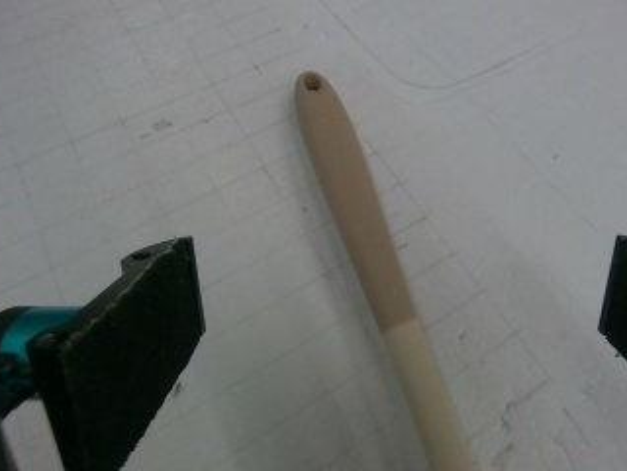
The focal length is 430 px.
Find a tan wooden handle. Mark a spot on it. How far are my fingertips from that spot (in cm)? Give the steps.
Where the fingertips would meet: at (387, 268), depth ≈ 11.2 cm
Tan wooden handle: at (330, 138), depth ≈ 18.0 cm
Forward = object depth - fingertip depth = 18.0 - 11.2 = 6.8 cm
Right of the fingertips ≈ -1.9 cm
Down from the fingertips ≈ -5.0 cm
Distance = √(forward² + right² + down²) = √(6.8² + (-1.9)² + (-5.0)²) = 8.7 cm
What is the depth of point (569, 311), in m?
0.164
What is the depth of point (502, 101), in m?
0.210
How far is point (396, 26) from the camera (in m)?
0.229
